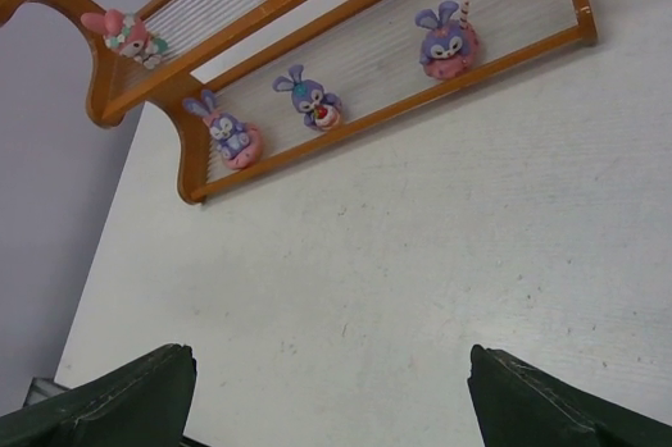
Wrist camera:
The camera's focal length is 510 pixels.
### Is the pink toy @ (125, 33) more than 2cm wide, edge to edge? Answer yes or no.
Yes.

